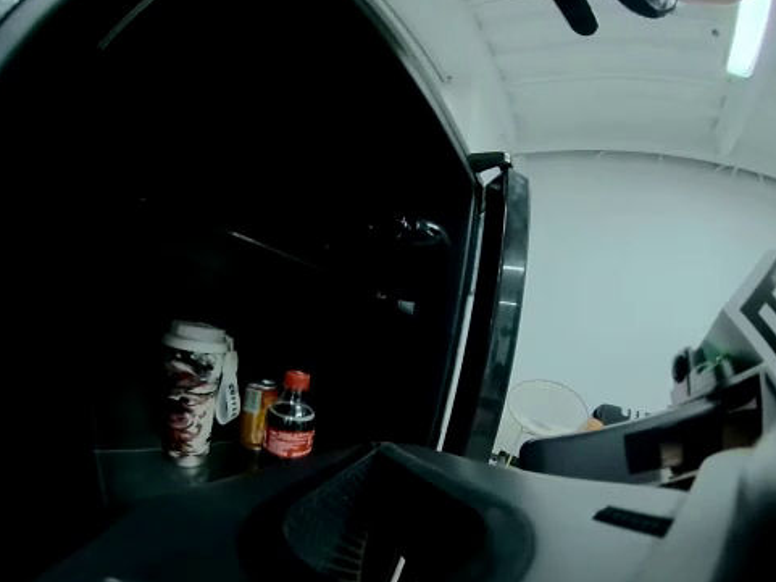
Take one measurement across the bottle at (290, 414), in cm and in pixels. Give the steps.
Physical span ≈ 5.3 cm
Edge pixels: (268, 413), (315, 416)
Span in pixels = √((315 - 268)² + (416 - 413)²) = 47 px
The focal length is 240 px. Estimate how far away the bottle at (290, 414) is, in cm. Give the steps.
Depth = focal length · physical span / span in pixels = 240 · 5.3 / 47 = 27.1 cm
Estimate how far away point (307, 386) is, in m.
0.272
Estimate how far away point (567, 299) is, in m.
1.514
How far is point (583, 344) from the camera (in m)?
1.409
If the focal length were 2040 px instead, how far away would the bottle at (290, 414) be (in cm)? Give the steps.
Depth = focal length · physical span / span in pixels = 2040 · 5.3 / 47 = 230.0 cm
